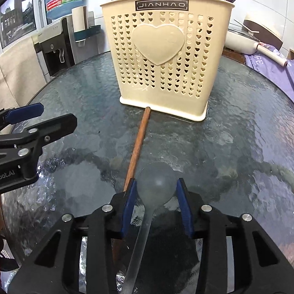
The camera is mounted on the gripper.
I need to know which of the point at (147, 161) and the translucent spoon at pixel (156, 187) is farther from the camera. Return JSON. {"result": "point at (147, 161)"}
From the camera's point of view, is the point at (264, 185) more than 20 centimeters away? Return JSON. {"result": false}
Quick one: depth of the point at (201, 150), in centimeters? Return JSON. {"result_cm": 15.2}
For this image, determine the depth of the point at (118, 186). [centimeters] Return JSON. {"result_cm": 13.2}
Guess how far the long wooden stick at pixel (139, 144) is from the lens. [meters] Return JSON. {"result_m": 0.158}
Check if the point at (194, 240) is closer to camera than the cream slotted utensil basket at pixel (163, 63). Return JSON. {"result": true}
